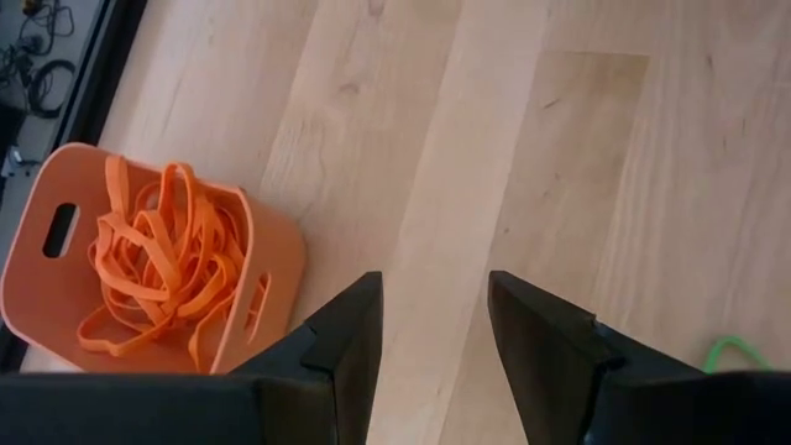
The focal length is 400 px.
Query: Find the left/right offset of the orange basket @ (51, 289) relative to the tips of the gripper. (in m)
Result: Left 0.205 m
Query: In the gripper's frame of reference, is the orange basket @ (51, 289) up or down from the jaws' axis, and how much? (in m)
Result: Down 0.054 m
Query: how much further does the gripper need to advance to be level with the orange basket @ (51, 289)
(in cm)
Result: 9.9 cm
